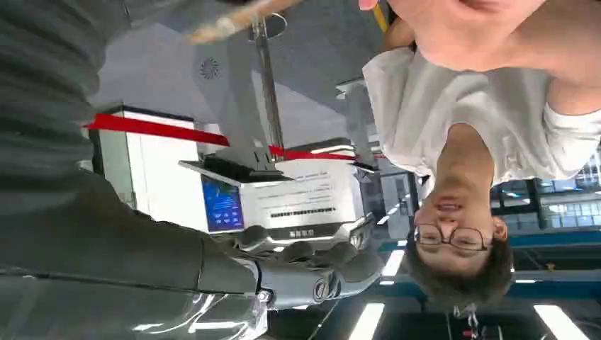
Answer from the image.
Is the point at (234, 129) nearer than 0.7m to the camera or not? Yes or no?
no
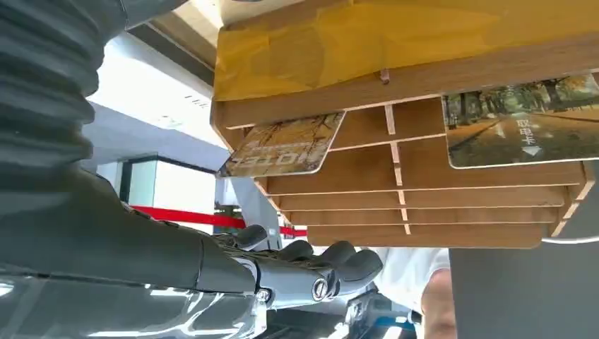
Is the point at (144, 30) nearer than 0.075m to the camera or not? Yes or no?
no
